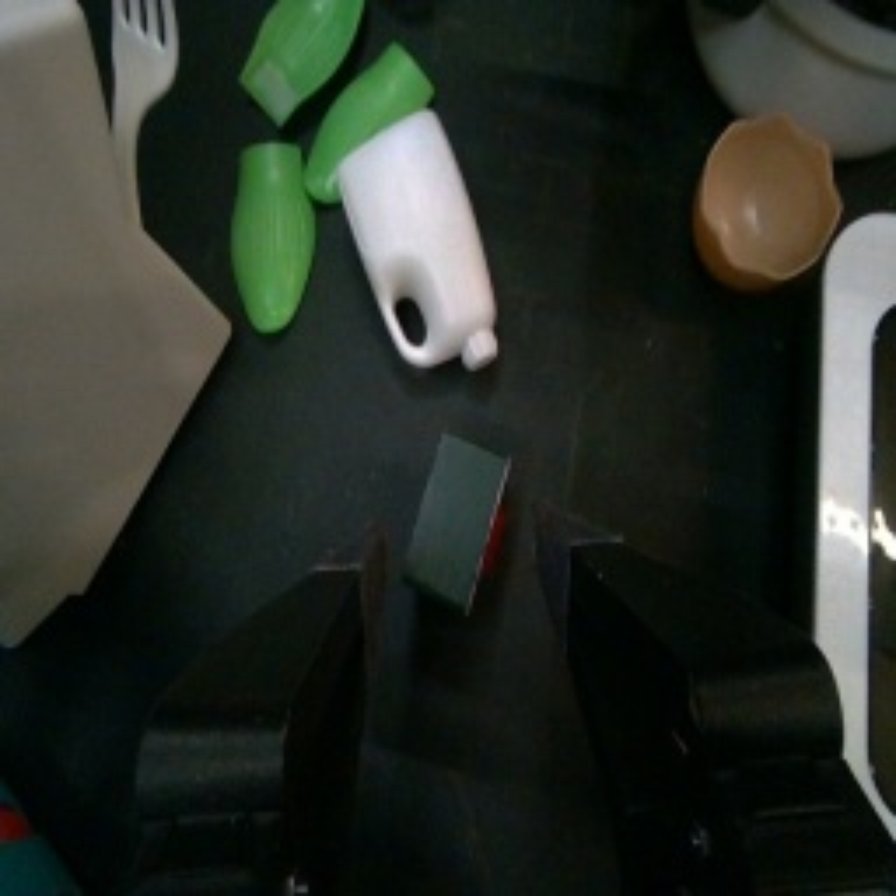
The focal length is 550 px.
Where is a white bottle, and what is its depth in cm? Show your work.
Pixel: (407, 211)
Edges: (366, 265), (477, 232)
Size in the image = sqrt((477 - 366)**2 + (265 - 232)**2) = 116 px
Real size ~ 3.9 cm
Depth = focal length * real size / size in the image = 550 * 3.9 / 116 = 18.5 cm
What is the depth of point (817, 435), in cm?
16.2
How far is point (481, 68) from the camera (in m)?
0.220
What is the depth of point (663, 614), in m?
0.086
